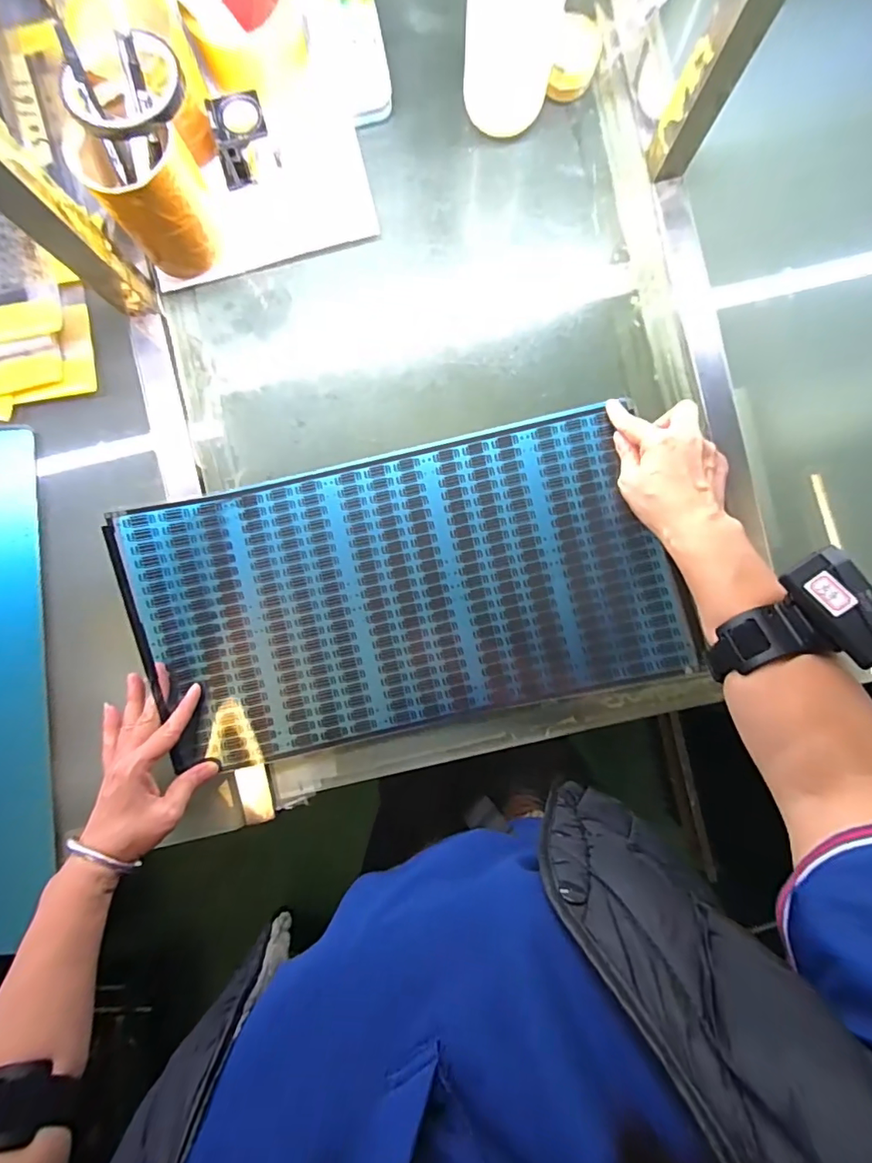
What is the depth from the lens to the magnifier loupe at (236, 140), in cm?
42.8
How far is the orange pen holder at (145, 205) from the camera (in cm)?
41.3
